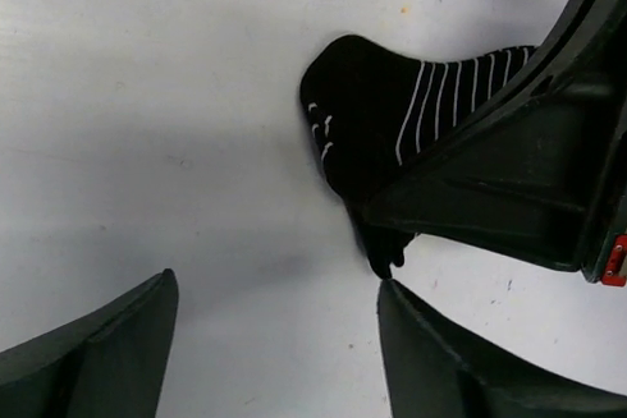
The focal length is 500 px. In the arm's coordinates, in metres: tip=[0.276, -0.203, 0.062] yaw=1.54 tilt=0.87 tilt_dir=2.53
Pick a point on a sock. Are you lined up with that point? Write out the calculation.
Sock: pixel (379, 106)
Where the gripper would land if lowered straight down: (208, 251)
Offset right in the image: about 0.072 m
Offset up in the image: about 0.056 m
Image right, in the arm's axes = (cos(yaw), sin(yaw)) = (cos(1.54), sin(1.54)) = (0.031, 1.000)
Image up, in the arm's axes = (-sin(yaw), cos(yaw)) = (-1.000, 0.031)
Move = offset right * image right + offset up * image up = 0.072 * (0.031, 1.000) + 0.056 * (-1.000, 0.031) = (-0.054, 0.074) m
Target = tip + move = (0.276, -0.203) + (-0.054, 0.074) = (0.222, -0.129) m
Length of the move = sqrt((-0.054)^2 + 0.074^2) = 0.092 m
Lined up (within 0.02 m)? 0.092 >= 0.02, so no
